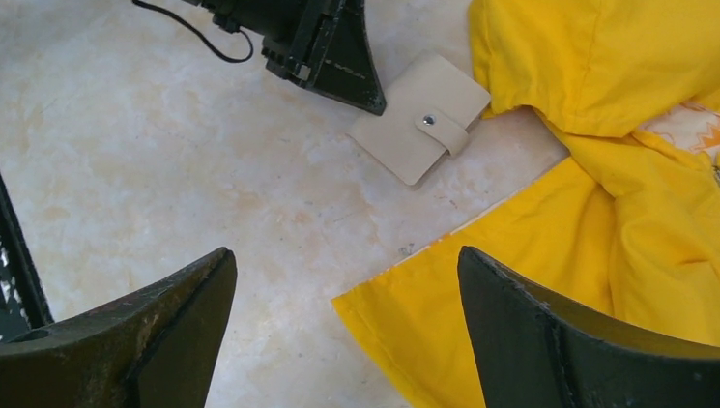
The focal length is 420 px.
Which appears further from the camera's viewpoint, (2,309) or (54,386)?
(2,309)

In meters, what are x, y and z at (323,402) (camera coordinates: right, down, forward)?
(-0.027, 0.144, 0.303)

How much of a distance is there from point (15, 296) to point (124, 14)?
0.908ft

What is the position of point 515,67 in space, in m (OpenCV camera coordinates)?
(0.122, -0.107, 0.326)

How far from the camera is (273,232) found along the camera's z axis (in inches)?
13.36

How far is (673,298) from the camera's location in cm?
25.9

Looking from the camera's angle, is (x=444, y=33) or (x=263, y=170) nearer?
(x=263, y=170)

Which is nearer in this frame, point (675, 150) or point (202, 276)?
point (202, 276)

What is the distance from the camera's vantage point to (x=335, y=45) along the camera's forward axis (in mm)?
296

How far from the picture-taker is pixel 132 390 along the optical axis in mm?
79

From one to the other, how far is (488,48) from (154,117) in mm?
296

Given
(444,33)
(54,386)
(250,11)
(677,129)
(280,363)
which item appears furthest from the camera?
(444,33)

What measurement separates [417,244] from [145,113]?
0.882ft

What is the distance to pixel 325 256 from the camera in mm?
333

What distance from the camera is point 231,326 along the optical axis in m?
0.320

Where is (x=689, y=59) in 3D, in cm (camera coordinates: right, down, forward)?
(23.7, -10.4, 29.7)

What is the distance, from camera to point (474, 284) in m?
0.134

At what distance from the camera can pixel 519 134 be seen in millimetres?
355

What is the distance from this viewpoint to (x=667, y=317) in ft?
0.849

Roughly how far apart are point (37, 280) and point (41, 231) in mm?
41

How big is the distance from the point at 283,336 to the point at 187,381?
0.219 metres

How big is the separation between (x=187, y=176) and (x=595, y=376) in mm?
347

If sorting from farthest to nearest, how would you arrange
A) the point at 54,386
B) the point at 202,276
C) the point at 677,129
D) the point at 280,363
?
the point at 677,129 → the point at 280,363 → the point at 202,276 → the point at 54,386
